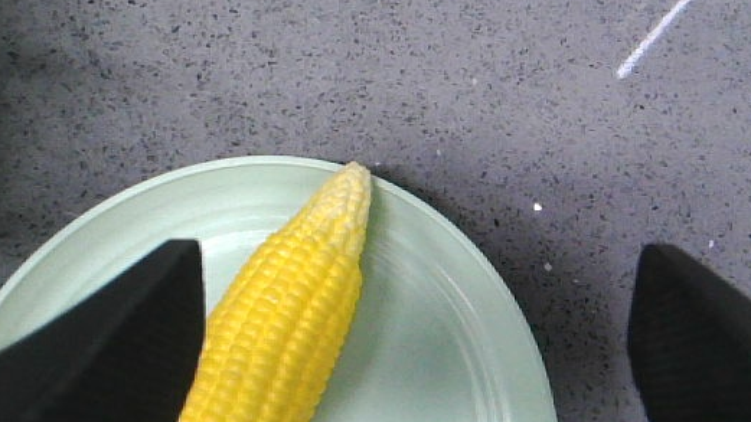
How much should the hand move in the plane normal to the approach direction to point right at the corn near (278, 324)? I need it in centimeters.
Move the gripper 4.6 centimeters to the left and 7.3 centimeters down.
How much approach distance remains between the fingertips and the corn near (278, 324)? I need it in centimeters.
Something like 8.8 centimeters.
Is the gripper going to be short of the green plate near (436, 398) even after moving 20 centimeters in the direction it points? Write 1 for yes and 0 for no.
0
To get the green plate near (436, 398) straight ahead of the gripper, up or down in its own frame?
Go down.
